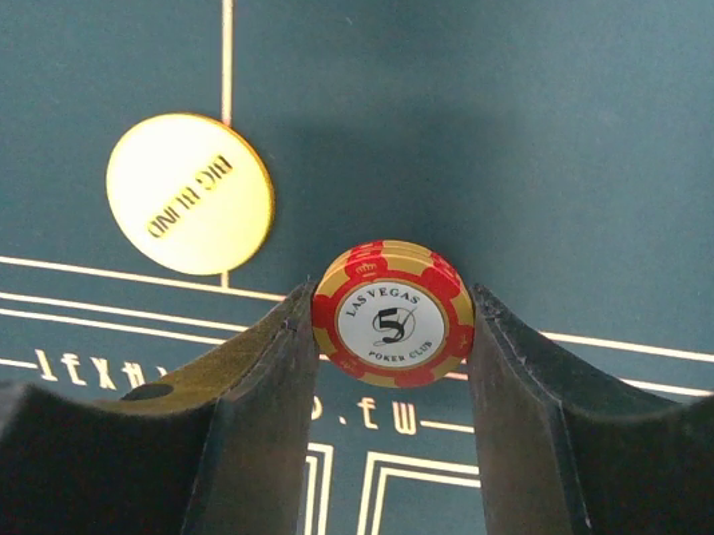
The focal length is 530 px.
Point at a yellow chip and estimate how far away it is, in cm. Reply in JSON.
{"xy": [189, 186], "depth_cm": 15.1}
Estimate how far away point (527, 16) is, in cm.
13.3
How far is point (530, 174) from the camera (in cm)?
14.6
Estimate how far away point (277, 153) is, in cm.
14.8
